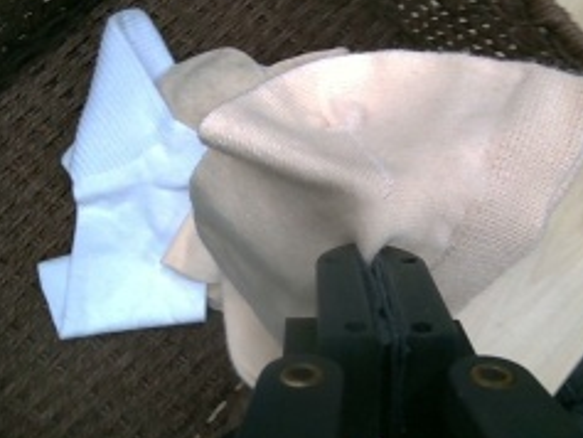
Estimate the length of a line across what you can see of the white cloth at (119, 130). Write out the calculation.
True size ≈ 18.3 cm
Edges: (118, 13), (123, 328)
Size in pixels = √((123 − 118)² + (328 − 13)²) = 315 px
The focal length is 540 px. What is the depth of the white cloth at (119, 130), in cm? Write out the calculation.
Depth = focal length × true size ÷ size in pixels = 540 × 18.3 ÷ 315 = 31.4 cm
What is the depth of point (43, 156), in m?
0.316
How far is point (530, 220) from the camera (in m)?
0.113
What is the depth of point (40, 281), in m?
0.307
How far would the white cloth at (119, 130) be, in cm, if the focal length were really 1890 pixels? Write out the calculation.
Depth = focal length × true size ÷ size in pixels = 1890 × 18.3 ÷ 315 = 109.8 cm
